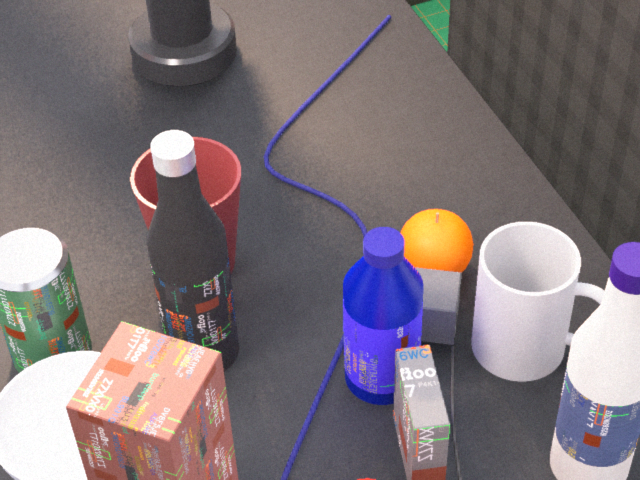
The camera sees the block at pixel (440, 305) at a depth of 1.011 meters.
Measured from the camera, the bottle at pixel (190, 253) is 0.918 meters away.
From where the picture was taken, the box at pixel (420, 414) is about 0.883 meters away.
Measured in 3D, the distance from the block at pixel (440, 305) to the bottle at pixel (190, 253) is 0.219 meters.
